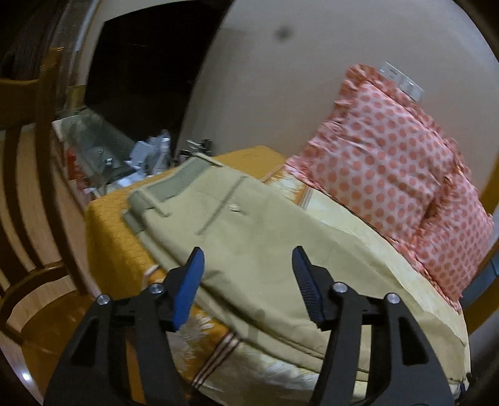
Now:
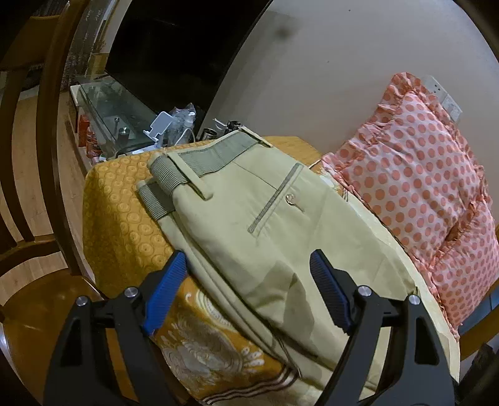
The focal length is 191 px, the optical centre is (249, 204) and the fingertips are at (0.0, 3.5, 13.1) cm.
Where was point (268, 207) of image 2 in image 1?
[214, 215]
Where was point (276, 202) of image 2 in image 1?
[221, 211]
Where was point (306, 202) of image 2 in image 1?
[248, 207]
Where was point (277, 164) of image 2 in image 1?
[223, 181]
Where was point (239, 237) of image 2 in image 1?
[191, 240]
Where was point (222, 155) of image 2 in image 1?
[179, 182]
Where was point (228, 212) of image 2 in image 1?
[183, 223]
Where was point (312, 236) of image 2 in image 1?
[255, 232]
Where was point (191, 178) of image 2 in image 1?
[155, 204]
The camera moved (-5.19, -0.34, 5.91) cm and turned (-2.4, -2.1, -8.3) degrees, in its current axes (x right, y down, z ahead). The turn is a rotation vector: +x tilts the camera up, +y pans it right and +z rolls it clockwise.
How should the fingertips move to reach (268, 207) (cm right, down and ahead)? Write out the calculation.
Same point in image 1: (214, 215)
Lens distortion: small
Corrected for the turn = (214, 215) rotated by (2.4, 2.1, 8.3) degrees = (221, 202)
Parallax in x = 221 − 268 = -47 px
Pixels from centre = 221 − 249 = -28 px
Depth = (focal length × move right − pixels from centre × move ahead) ÷ parallax = (191 × (-5.19) − (-28) × 5.91) ÷ (-47) = (-991.29 − (-165.48)) ÷ (-47) = -825.81 ÷ (-47) = 17.6 cm
Right of the camera = (x − centre x) × depth ÷ focal length = (268 − 249) × 17.6 ÷ 191 = 1.8 cm
Down from the camera = (y − centre y) × depth ÷ focal length = (207 − 204) × 17.6 ÷ 191 = 0.3 cm
From the fingertips = (right, down, depth) − fingertips = (1.8, 0.3, 17.6) − (0.0, 3.5, 13.1) = (1.8, -3.2, 4.5) cm
Between the fingers? no
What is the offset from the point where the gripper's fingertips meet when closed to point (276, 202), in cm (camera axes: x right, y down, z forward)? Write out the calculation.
Same point in image 1: (221, 211)
Lens distortion: small
Corrected for the turn = (221, 211) rotated by (2.4, 2.1, 8.3) degrees = (228, 199)
Parallax in x = 228 − 276 = -48 px
Pixels from centre = 228 − 249 = -21 px
Depth = (focal length × move right − pixels from centre × move ahead) ÷ parallax = (191 × (-5.19) − (-21) × 5.91) ÷ (-48) = (-991.29 − (-124.11)) ÷ (-48) = -867.18 ÷ (-48) = 18.1 cm
Right of the camera = (x − centre x) × depth ÷ focal length = (276 − 249) × 18.1 ÷ 191 = 2.6 cm
Down from the camera = (y − centre y) × depth ÷ focal length = (202 − 204) × 18.1 ÷ 191 = -0.2 cm
From the fingertips = (right, down, depth) − fingertips = (2.6, -0.2, 18.1) − (0.0, 3.5, 13.1) = (2.6, -3.7, 5.0) cm
Between the fingers? no
